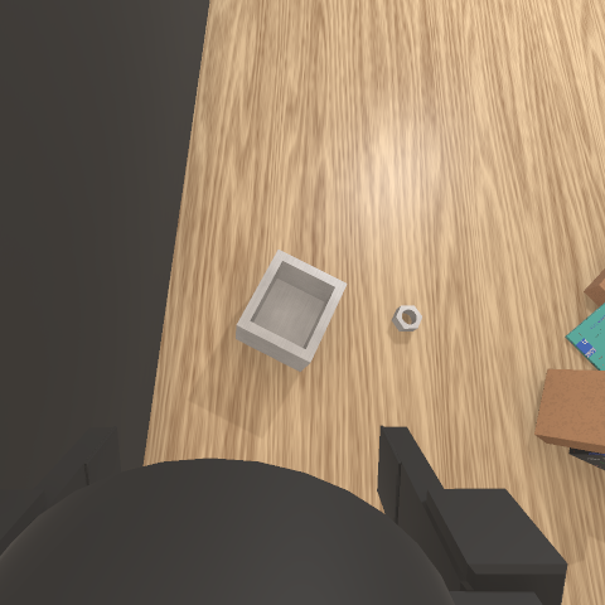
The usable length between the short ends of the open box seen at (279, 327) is 6.8cm.
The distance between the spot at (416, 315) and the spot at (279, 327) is 14.8cm.
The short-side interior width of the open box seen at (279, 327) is 5.7cm.
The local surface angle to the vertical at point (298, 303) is 90°.
